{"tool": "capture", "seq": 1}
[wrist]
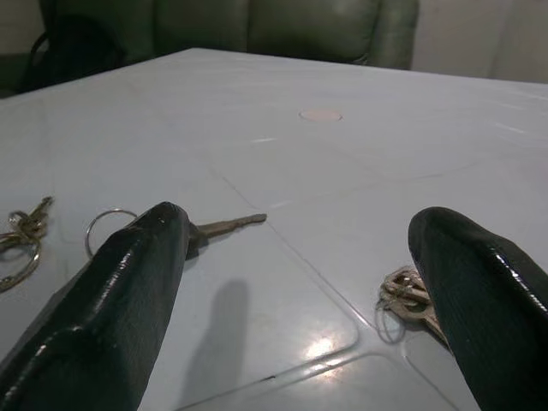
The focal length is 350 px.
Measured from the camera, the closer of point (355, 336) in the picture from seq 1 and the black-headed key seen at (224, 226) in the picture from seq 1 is point (355, 336) in the picture from seq 1.
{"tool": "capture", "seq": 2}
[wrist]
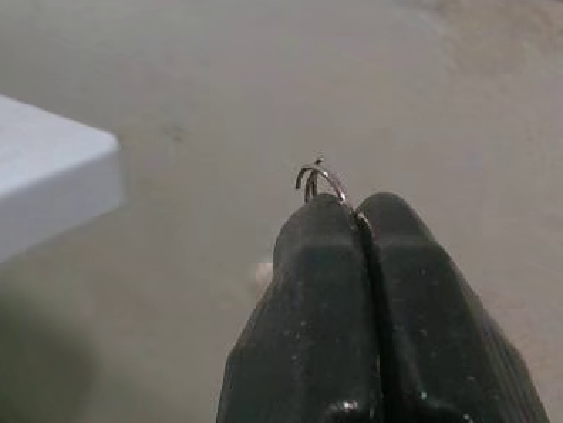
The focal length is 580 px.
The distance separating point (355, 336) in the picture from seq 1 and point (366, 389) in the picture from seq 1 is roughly 2.3 cm.
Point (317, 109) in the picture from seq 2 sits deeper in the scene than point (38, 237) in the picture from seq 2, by 5.1 cm.
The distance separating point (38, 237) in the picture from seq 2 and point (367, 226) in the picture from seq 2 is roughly 25.8 cm.
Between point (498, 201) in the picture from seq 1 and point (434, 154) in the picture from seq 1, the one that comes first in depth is point (498, 201) in the picture from seq 1.
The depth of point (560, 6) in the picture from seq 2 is 25.2 cm.
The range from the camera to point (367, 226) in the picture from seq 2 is 8.4 cm.
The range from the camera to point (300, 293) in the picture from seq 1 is 16.2 cm.
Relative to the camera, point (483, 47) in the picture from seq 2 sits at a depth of 28.0 cm.
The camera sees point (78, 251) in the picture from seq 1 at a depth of 18.0 cm.
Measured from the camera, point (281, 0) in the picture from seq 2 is 34.0 cm away.
